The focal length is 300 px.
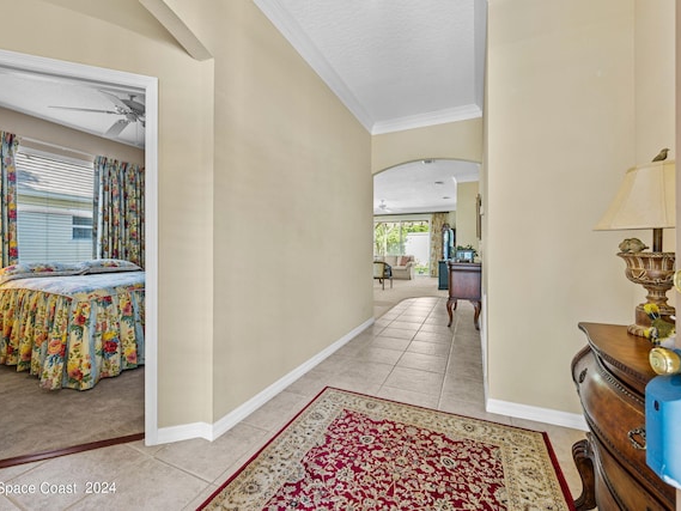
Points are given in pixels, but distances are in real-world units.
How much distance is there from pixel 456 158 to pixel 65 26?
3.69 metres

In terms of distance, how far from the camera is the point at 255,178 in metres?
2.09

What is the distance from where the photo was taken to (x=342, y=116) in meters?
3.41

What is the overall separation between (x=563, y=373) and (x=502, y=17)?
2.40 meters

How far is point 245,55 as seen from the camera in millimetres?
1986

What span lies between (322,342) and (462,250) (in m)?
3.17

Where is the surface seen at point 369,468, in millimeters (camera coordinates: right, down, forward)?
(144, 1086, 1518)

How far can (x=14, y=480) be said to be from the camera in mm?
1394

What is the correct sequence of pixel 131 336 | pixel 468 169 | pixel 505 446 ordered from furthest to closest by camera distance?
1. pixel 468 169
2. pixel 131 336
3. pixel 505 446

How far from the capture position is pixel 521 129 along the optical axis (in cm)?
203

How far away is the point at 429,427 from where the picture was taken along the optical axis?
1877mm

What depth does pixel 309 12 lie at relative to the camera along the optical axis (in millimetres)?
2249

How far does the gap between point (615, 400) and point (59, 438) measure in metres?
2.66

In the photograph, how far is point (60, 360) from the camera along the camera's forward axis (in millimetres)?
2275

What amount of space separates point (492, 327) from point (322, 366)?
1.55 m

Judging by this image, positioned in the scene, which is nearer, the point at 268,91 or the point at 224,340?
the point at 224,340

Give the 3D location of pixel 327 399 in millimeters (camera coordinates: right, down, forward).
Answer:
(-103, 1078, 2222)

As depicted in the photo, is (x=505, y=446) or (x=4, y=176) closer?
(x=505, y=446)

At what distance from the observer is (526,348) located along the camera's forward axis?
6.73 feet

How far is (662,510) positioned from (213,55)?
8.11ft

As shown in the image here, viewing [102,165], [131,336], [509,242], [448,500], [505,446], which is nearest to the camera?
[448,500]

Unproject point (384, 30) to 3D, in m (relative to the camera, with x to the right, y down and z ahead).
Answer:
(0.36, -1.84, 2.44)

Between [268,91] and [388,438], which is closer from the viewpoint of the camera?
[388,438]
